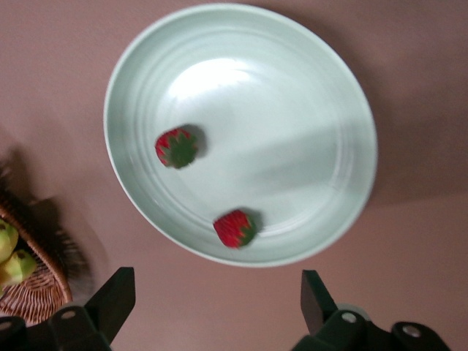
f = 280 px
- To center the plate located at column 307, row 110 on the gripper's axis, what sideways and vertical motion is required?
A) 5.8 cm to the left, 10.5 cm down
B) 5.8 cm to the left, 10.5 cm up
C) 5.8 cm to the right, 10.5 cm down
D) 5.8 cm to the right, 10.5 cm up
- D
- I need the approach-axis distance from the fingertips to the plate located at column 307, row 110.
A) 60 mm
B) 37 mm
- B
